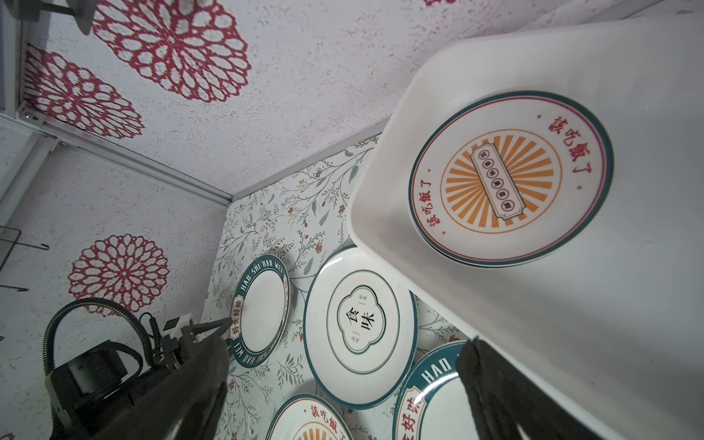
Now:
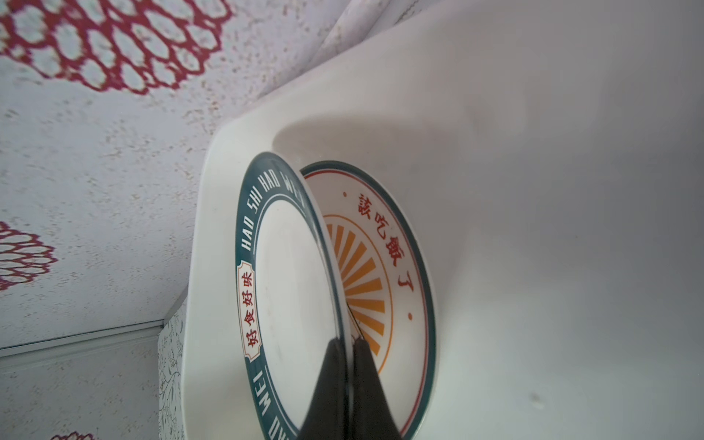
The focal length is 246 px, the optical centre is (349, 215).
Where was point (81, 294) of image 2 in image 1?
[217, 134]
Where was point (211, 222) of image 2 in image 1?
[409, 106]
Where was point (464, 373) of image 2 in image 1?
[598, 231]
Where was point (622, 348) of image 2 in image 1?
out of view
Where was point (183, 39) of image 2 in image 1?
out of view
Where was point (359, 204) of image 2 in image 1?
[551, 123]
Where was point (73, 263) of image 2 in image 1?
[242, 104]
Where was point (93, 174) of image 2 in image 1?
[325, 39]
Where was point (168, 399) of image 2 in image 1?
[234, 250]
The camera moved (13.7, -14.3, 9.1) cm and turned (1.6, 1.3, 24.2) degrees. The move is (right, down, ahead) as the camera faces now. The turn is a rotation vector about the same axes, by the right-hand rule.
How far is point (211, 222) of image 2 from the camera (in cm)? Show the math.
In image 1: (409, 106)
Lens distortion: small
With the camera's turn undone = (409, 106) rotated by (-1.6, -1.3, -24.2) degrees = (355, 101)
Parallax in x = 355 − 211 = 144 px
Pixels from centre = 355 − 349 = 6 px
Depth = (focal length × move right − pixels from centre × move ahead) ÷ parallax = (246 × 13.7 − 6 × 9.1) ÷ 144 = (3370.2 − 54.6) ÷ 144 = 3315.6 ÷ 144 = 23.0 cm
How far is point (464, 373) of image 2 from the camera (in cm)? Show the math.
In image 1: (598, 231)
Lens distortion: small, but non-square pixels can throw off triangulation
Depth ≈ 12.4 cm
